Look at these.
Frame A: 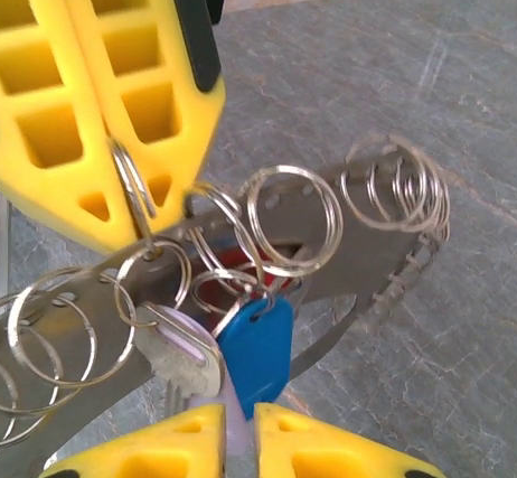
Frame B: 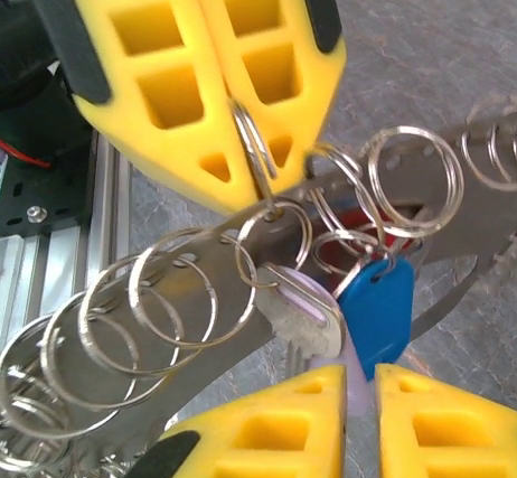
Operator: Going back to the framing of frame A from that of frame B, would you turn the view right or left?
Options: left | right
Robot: right
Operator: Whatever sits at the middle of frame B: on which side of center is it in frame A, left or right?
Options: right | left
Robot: left
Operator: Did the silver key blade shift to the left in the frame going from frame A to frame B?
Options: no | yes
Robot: no
